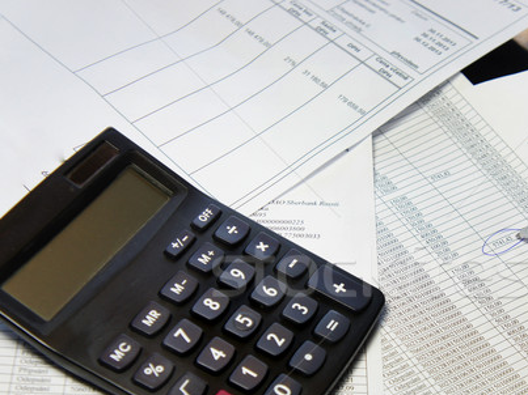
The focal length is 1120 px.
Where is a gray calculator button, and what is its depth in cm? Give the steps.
Pixel: (341, 287)
Edges: (313, 274), (370, 301)
Size in the image = sqrt((370 - 313)^2 + (301 - 274)^2) = 63 px
Real size ≈ 2.9 cm
Distance from the camera = focal length * real size / size in the image = 1120 * 2.9 / 63 = 51.6 cm
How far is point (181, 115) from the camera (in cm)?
58.7
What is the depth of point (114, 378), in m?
0.48
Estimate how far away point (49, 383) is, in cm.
49.8
